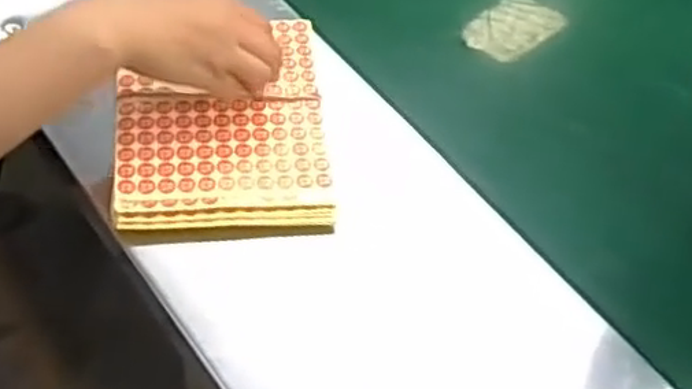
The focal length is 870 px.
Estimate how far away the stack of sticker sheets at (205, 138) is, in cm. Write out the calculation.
Opposite edges: (111, 169), (331, 168)
Physical size: about 16.7 cm
Size in the image = sqrt((331 - 111)^2 + (169 - 168)^2) = 220 px
Depth = focal length * physical size / size in the image = 870 * 16.7 / 220 = 66.0 cm
